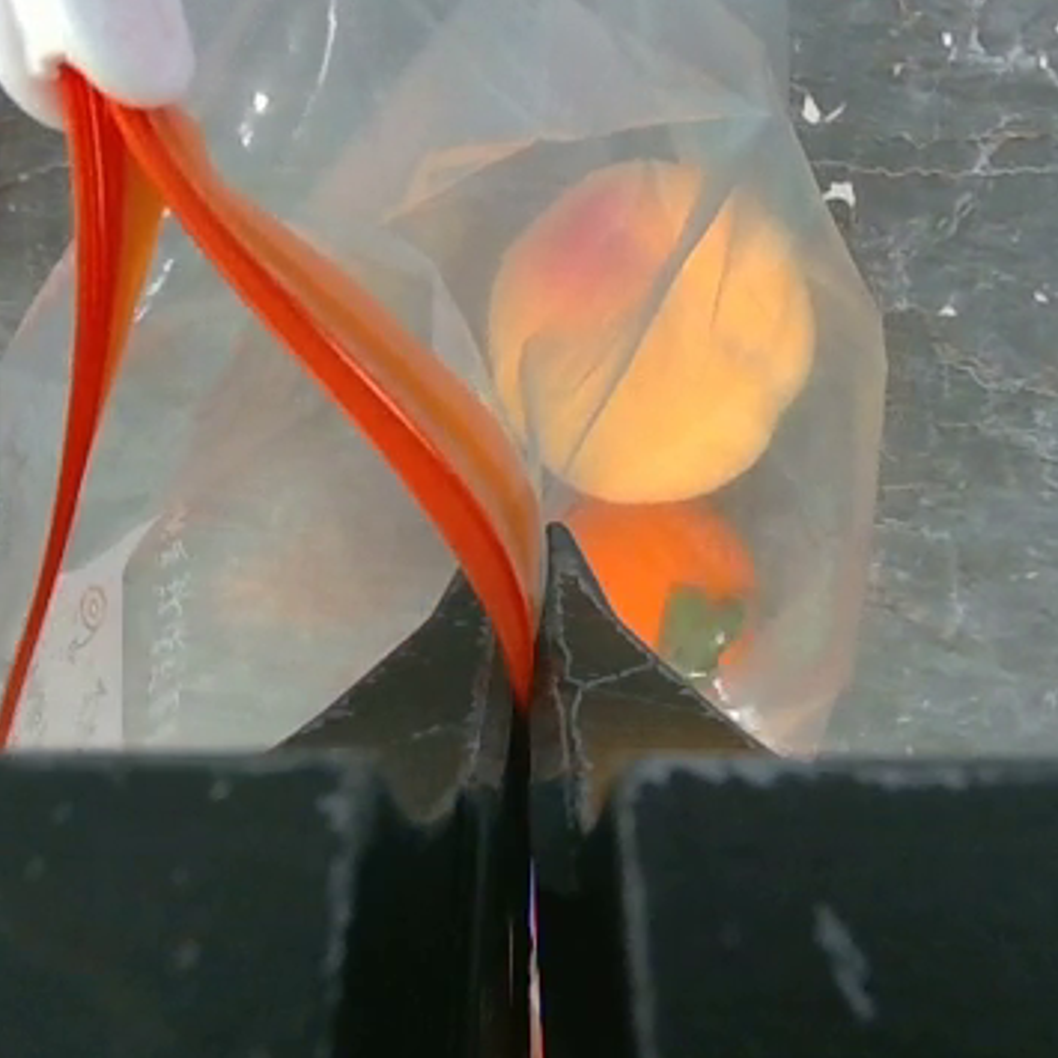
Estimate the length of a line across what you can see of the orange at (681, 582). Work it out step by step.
Real span ~ 5.6 cm
Opposite edges: (639, 504), (726, 664)
Apparent span = sqrt((726 - 639)**2 + (664 - 504)**2) = 182 px
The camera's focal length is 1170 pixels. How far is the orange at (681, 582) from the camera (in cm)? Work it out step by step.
Distance = focal length * real span / apparent span = 1170 * 5.6 / 182 = 36.0 cm
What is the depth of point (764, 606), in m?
0.358
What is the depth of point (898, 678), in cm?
34.9
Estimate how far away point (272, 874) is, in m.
0.032
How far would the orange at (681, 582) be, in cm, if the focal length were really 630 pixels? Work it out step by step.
Distance = focal length * real span / apparent span = 630 * 5.6 / 182 = 19.4 cm
